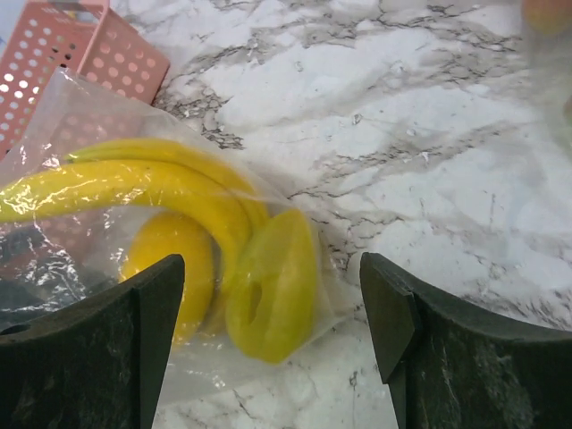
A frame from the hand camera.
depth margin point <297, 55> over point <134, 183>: 0.105m.
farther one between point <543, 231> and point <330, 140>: Point <330, 140>.
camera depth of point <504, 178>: 0.201m.
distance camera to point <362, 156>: 0.249m.
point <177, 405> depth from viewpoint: 0.283m.
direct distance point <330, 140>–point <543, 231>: 0.146m.
